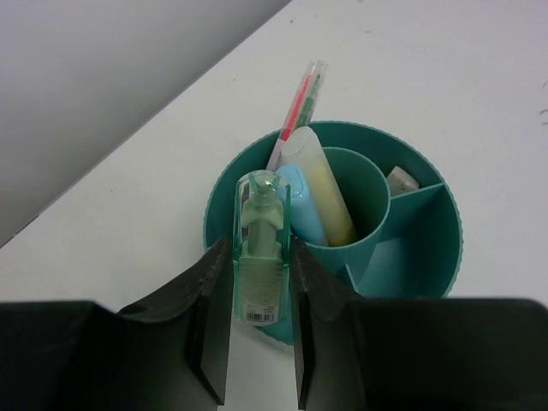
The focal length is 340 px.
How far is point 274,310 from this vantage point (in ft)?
0.467

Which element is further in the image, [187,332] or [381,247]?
[381,247]

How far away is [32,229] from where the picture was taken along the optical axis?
1.067 feet

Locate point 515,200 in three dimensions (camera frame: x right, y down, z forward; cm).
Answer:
(20.8, -0.4, 28.9)

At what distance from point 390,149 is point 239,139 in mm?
181

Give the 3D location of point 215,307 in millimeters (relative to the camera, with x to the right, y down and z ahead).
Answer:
(-17, 28, 93)

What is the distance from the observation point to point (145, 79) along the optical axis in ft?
1.542

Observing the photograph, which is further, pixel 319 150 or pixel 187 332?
pixel 319 150

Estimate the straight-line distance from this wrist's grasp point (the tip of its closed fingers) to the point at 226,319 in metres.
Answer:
0.042

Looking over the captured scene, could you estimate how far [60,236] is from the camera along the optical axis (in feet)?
1.041

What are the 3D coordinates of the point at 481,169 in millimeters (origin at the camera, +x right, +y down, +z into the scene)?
(190, -34, 309)

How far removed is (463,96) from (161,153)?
0.331 meters

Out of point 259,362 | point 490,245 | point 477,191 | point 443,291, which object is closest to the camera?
point 443,291

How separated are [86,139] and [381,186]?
0.417m

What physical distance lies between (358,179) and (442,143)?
183 mm

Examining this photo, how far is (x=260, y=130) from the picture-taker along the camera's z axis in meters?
0.362

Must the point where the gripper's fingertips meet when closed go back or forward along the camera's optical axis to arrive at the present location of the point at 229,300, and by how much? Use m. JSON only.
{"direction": "back", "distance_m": 0.028}

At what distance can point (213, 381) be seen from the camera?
90 mm

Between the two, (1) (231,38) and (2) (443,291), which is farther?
(1) (231,38)

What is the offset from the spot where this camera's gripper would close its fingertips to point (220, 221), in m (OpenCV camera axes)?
(-0.030, -0.008, 0.071)

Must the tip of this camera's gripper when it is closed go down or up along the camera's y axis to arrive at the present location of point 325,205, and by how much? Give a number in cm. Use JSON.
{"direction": "up", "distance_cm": 1.9}

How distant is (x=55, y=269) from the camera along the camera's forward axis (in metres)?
0.300

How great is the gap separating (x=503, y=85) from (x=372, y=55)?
0.480 ft

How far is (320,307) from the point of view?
7.4 centimetres

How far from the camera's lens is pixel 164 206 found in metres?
0.323

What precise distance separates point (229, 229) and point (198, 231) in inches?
3.30

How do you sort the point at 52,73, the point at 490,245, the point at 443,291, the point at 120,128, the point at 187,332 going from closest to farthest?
the point at 187,332
the point at 443,291
the point at 490,245
the point at 52,73
the point at 120,128
